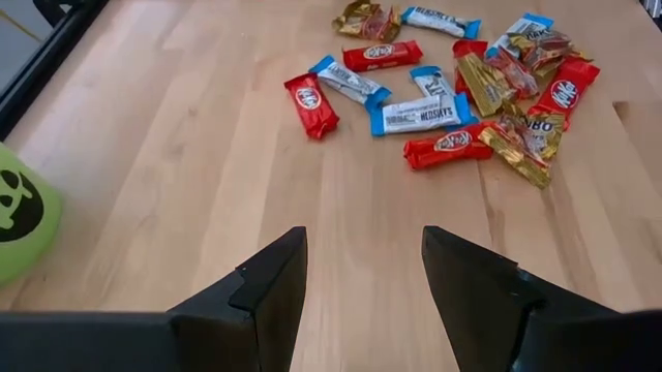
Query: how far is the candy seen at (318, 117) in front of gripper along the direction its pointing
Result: 0.234 m
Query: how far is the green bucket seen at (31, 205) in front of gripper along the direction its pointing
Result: 0.151 m
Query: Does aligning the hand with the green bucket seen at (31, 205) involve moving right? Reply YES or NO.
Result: NO
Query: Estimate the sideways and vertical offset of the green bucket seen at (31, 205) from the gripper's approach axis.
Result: 0.255 m left and 0.049 m down
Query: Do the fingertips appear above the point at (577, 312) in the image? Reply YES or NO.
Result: YES
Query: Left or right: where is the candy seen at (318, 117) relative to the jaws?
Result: Left
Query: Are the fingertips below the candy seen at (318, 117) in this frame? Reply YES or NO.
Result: YES
